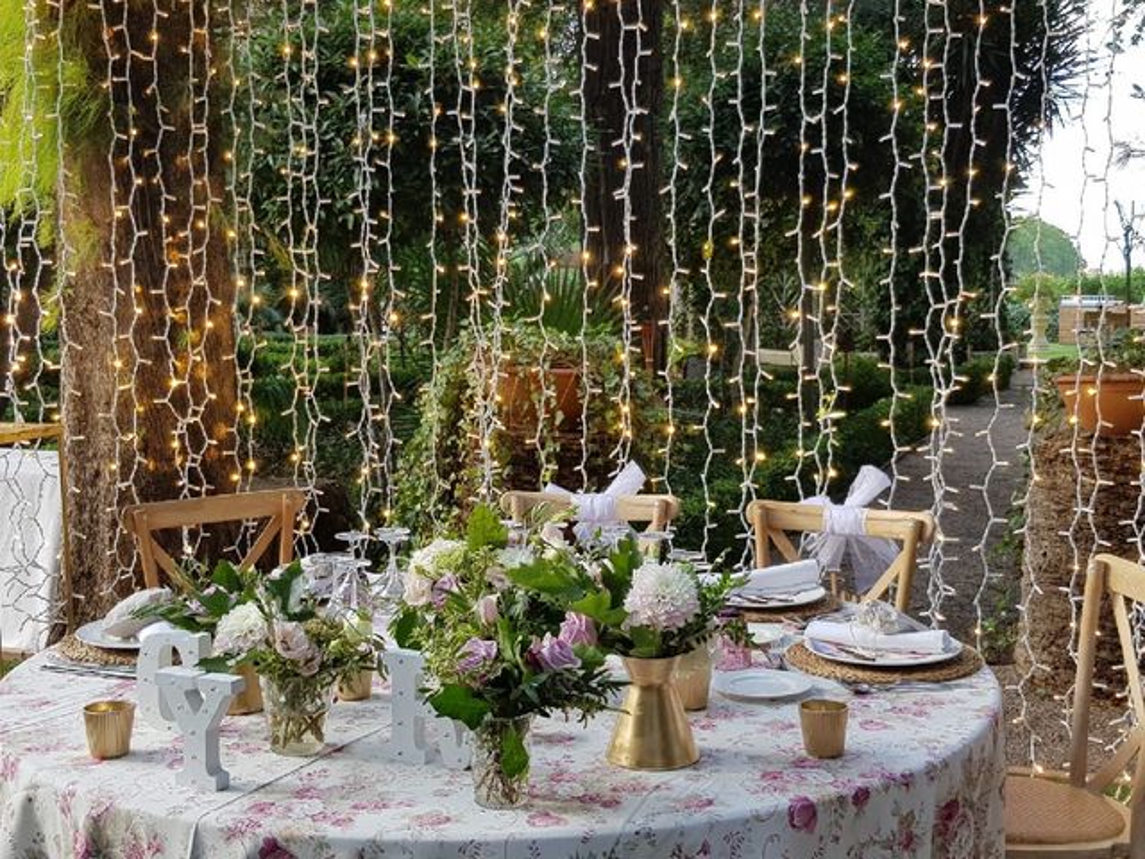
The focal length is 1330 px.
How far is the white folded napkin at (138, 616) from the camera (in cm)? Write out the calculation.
Edges: (105, 632), (171, 590)
Real size ≈ 13.1 cm
Apparent size = √((171 − 105)² + (632 − 590)²) = 78 px
Distance from the camera = focal length × real size ÷ apparent size = 1330 × 13.1 ÷ 78 = 223.4 cm
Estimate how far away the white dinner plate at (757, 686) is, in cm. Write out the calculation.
Edges: (713, 684), (812, 684)
Real size ≈ 15.0 cm
Apparent size = 812 − 713 = 99 px
Distance from the camera = focal length × real size ÷ apparent size = 1330 × 15.0 ÷ 99 = 201.5 cm
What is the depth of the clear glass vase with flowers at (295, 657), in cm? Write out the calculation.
Edges: (219, 616), (329, 710)
Real size ≈ 18.5 cm
Apparent size = √((329 − 219)² + (710 − 616)²) = 145 px
Distance from the camera = focal length × real size ÷ apparent size = 1330 × 18.5 ÷ 145 = 169.7 cm
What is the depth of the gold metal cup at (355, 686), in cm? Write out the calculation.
Edges: (338, 686), (372, 686)
Real size ≈ 5.2 cm
Apparent size = 372 − 338 = 34 px
Distance from the camera = focal length × real size ÷ apparent size = 1330 × 5.2 ÷ 34 = 203.4 cm
